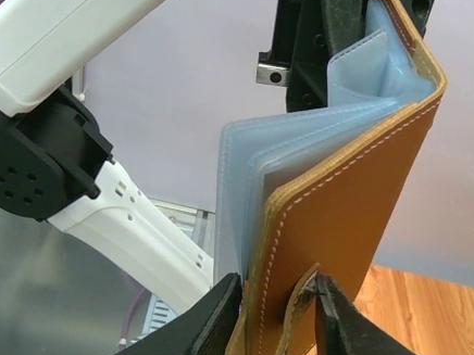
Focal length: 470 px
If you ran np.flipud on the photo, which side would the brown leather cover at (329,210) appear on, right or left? Right.
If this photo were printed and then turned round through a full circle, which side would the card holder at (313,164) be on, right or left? Right.
